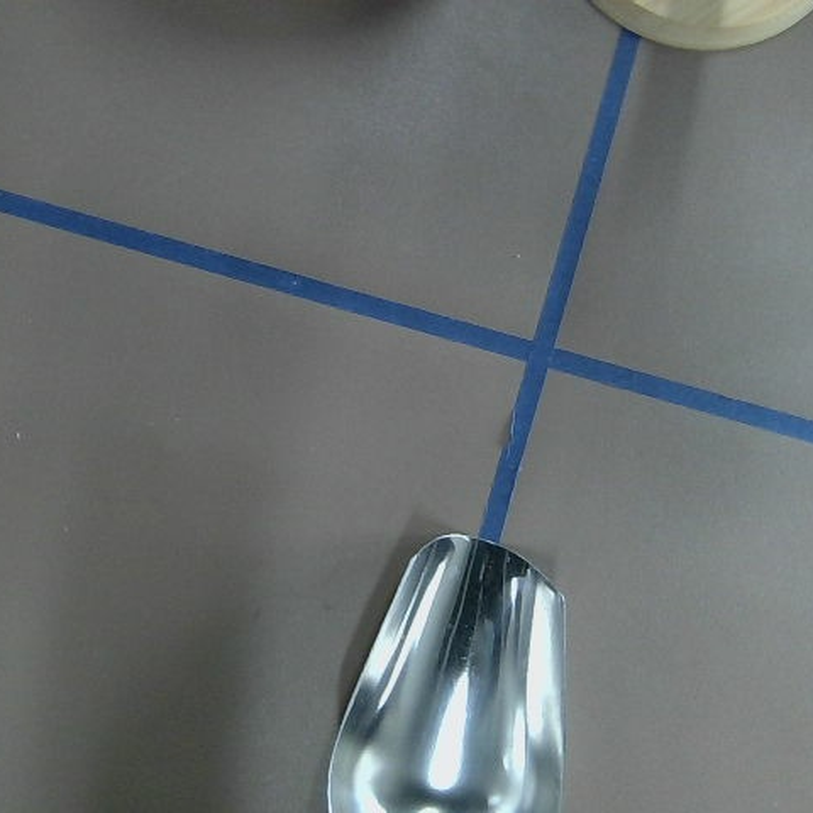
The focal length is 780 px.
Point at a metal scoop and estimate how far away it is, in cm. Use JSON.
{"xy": [453, 727], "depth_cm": 32.9}
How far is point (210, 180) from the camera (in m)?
0.36
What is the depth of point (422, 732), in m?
0.33
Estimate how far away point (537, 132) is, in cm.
36.3
